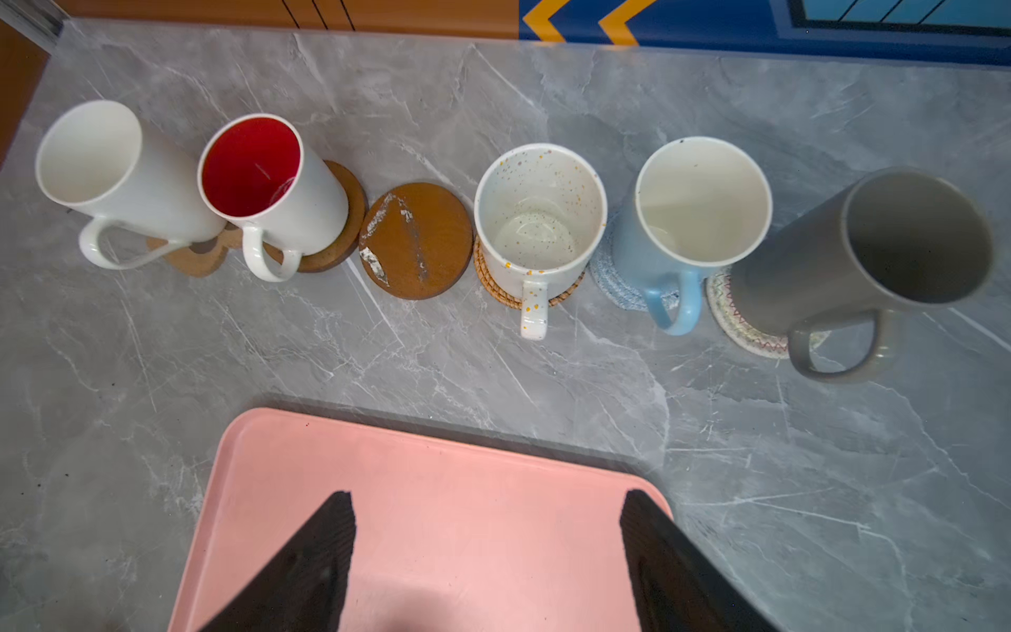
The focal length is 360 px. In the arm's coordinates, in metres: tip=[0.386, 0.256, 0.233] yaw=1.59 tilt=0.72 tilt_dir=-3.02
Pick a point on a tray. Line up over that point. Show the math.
Tray: at (437, 481)
Going straight down, the gripper lands at: (512, 434)
Offset right in the picture: about -0.063 m
Offset up in the picture: about -0.034 m
Picture right, in the arm's axes = (cos(yaw), sin(yaw)) = (cos(1.59), sin(1.59)) = (-0.019, 1.000)
Picture up, in the arm's axes = (-sin(yaw), cos(yaw)) = (-1.000, -0.019)
Move = offset right * picture right + offset up * picture up = -0.063 * (-0.019, 1.000) + (-0.034) * (-1.000, -0.019) = (0.035, -0.062) m
New position = tip + move = (0.386, 0.256) + (0.035, -0.062) = (0.421, 0.194) m
Length of the move = sqrt(0.035^2 + (-0.062)^2) = 0.071 m
Lined up before the move (within 0.02 m)? 0.071 >= 0.02, so no
